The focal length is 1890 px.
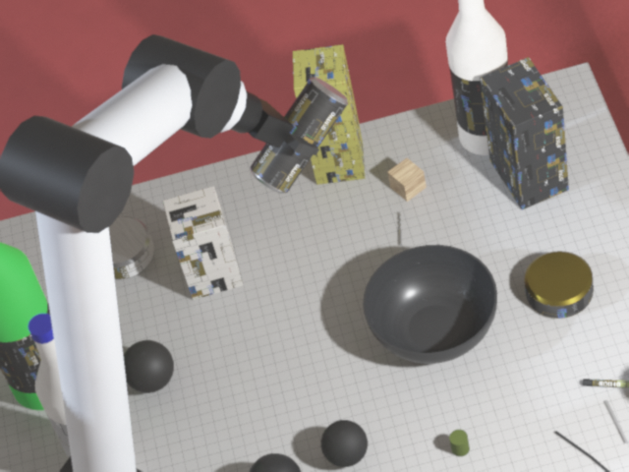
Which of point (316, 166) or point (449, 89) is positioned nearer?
point (316, 166)

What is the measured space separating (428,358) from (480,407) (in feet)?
0.293

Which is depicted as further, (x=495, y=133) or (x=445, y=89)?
(x=445, y=89)

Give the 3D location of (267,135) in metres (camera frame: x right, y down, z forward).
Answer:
(-0.052, -0.113, 2.121)

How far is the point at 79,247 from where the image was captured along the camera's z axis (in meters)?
1.822

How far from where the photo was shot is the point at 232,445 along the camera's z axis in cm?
232.4

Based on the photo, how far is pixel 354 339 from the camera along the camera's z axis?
2.392 meters

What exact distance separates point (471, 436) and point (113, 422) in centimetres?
49.9

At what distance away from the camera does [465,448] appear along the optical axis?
225.6 cm

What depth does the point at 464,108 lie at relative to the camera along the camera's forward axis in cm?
248.0

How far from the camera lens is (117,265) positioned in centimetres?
248.1

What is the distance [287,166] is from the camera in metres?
2.183

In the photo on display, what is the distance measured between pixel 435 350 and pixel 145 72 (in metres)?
0.579

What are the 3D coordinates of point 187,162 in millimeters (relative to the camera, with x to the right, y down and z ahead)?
(-231, -133, 3440)

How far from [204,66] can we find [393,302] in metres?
0.532

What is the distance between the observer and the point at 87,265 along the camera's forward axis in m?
1.840

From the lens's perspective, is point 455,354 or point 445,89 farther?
point 445,89
